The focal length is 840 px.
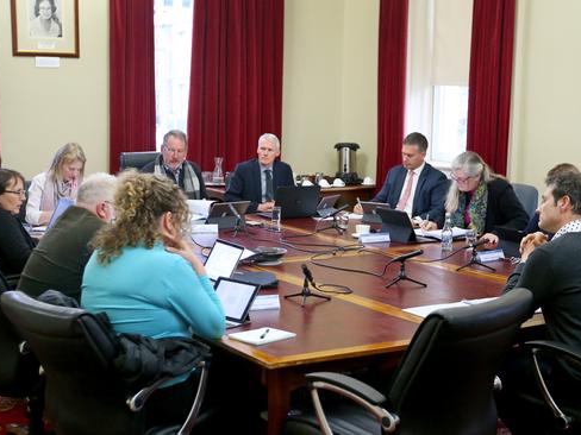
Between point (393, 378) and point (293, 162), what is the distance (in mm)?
6085

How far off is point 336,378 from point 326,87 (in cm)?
618

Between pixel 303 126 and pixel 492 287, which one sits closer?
pixel 492 287

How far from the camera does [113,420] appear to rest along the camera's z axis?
2.44m

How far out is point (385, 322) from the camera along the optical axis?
2939 mm

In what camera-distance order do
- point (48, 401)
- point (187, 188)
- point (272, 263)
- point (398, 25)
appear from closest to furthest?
point (48, 401), point (272, 263), point (187, 188), point (398, 25)

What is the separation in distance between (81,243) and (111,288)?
0.68 m

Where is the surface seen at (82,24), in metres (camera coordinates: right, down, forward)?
(-1.73, -1.61, 7.02)

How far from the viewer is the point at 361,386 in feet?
7.69

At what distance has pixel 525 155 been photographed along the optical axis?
21.1 feet

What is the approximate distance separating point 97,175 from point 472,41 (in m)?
4.07

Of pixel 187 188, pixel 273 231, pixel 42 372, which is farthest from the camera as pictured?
pixel 187 188

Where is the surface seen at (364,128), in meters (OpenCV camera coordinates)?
(0.72, -0.86, 8.19)

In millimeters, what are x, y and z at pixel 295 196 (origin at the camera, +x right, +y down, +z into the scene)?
(35, -137, 5543)

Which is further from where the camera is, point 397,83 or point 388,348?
point 397,83

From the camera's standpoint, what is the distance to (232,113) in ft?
25.4

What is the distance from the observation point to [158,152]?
682 centimetres

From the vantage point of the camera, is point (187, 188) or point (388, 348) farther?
point (187, 188)

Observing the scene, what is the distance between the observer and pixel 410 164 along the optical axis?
19.3 ft

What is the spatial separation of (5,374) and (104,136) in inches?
174

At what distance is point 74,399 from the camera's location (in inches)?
96.9

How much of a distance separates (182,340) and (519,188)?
11.3ft

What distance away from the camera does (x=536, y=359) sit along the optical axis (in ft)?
9.64
